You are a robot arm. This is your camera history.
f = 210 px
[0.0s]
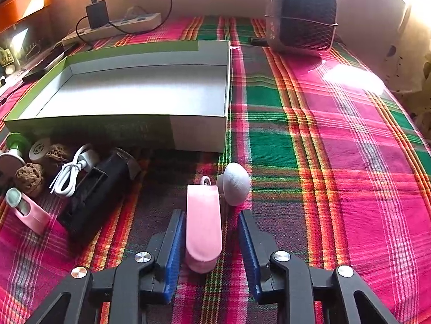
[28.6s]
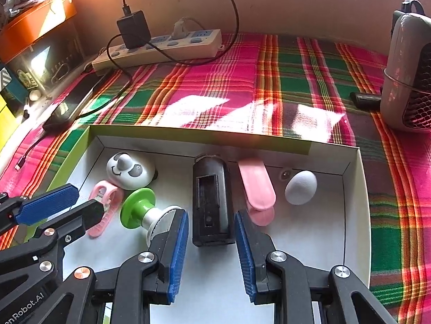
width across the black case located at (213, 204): 25 mm
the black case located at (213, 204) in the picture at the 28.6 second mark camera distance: 135 mm
